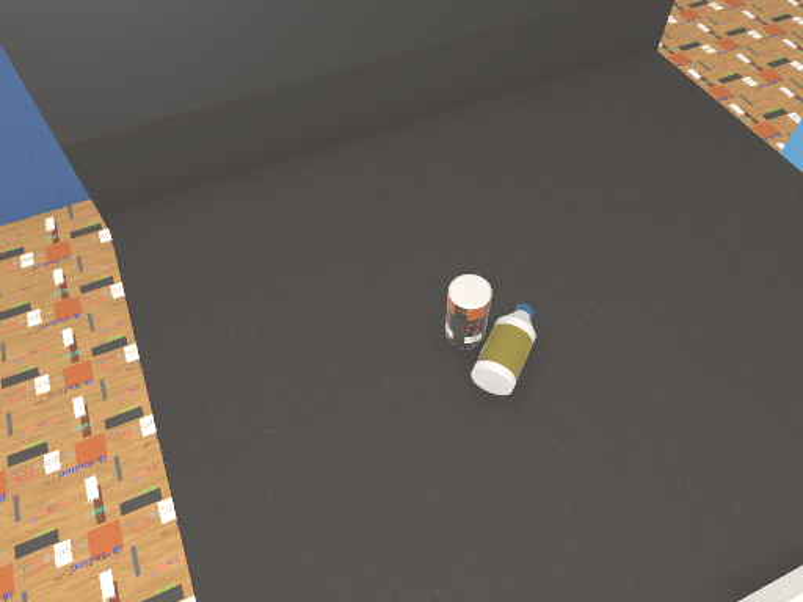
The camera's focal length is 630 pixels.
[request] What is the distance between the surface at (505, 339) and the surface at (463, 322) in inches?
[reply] 2.8 inches.
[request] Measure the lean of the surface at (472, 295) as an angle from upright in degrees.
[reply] 89°.
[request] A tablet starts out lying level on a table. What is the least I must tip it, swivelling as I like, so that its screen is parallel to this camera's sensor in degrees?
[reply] 36°.
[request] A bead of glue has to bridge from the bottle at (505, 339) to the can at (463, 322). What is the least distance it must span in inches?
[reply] 0.4 inches.
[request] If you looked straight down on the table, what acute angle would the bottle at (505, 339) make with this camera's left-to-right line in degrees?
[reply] 64°.
